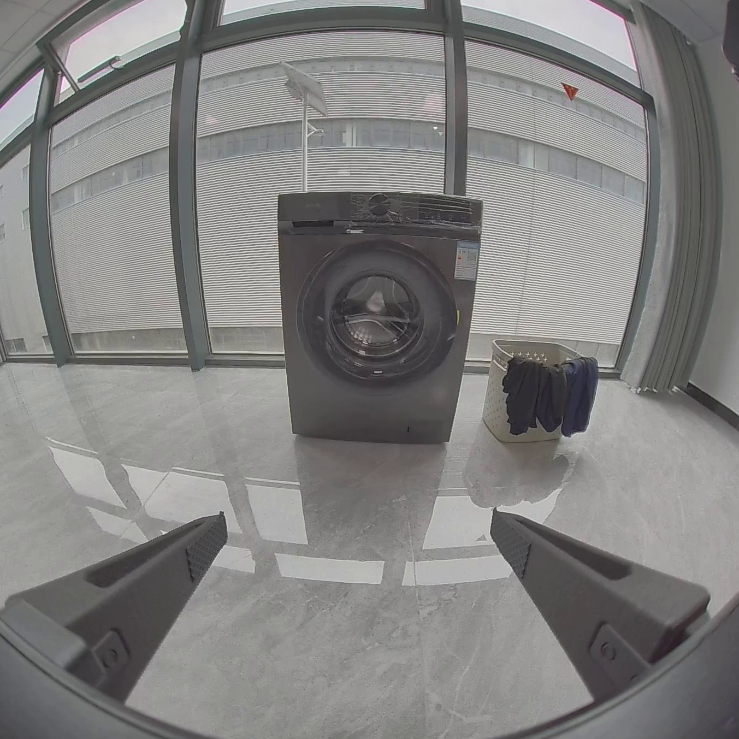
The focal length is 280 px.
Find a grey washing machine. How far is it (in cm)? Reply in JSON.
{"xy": [376, 269], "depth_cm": 78.0}
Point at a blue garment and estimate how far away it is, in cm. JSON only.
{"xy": [580, 371], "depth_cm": 85.1}
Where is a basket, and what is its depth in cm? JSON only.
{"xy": [547, 354], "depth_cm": 110.3}
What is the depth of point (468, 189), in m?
1.296
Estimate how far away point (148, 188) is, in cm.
131.2
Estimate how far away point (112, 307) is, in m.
1.639
